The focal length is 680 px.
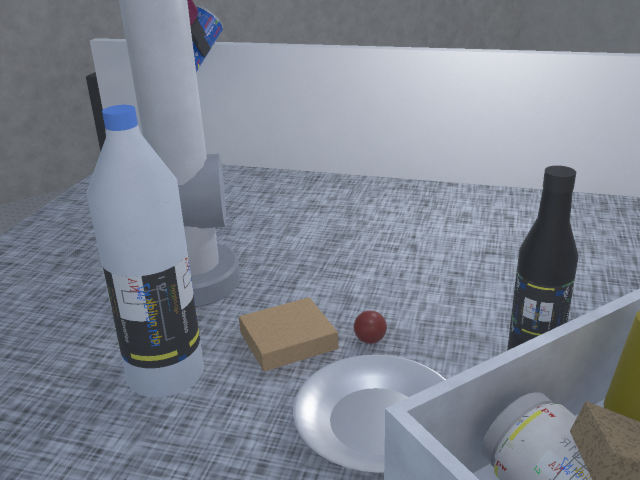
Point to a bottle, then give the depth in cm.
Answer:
(546, 262), 69.1 cm

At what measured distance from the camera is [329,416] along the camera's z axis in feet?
2.297

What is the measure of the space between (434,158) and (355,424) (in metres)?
0.646

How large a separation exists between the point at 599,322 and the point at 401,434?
9.56 inches

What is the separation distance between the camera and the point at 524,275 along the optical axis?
28.12 inches

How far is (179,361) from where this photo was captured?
2.397ft

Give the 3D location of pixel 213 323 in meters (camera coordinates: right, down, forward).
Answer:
(-0.136, 0.106, 0.862)

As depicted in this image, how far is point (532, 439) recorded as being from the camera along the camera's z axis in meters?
0.537

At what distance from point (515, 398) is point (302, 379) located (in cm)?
24.4

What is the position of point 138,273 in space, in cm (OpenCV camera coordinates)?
(-17.9, 3.3, 66.7)

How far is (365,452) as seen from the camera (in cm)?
65.5

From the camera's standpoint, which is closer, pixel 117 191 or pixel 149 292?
pixel 117 191

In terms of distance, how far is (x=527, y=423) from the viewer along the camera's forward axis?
54.6cm

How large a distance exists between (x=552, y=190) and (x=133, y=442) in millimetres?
489

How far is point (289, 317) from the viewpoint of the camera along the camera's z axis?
823 millimetres

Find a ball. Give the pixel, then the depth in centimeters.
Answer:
(370,327), 79.0 centimeters

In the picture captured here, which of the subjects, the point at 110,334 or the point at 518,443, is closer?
the point at 518,443

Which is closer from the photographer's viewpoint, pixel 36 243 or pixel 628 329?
pixel 628 329

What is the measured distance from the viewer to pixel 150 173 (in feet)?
2.107
